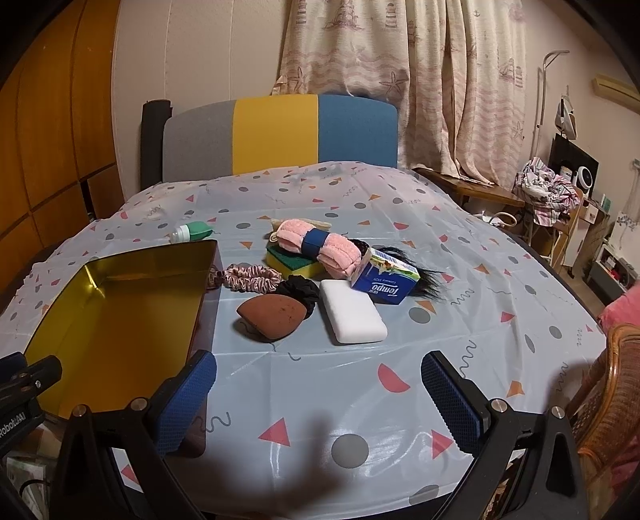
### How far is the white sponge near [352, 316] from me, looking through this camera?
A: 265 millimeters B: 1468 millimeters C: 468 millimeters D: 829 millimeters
A: 265 millimeters

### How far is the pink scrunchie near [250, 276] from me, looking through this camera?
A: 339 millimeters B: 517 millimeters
A: 339 millimeters

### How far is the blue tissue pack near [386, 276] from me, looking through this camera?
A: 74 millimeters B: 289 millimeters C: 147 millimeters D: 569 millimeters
B: 289 millimeters

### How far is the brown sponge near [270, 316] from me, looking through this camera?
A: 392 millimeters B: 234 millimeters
B: 234 millimeters

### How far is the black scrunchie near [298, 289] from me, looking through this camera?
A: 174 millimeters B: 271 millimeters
B: 271 millimeters

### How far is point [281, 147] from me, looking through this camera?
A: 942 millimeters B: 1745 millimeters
A: 942 millimeters

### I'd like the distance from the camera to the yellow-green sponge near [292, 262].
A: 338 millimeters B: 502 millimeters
A: 338 millimeters

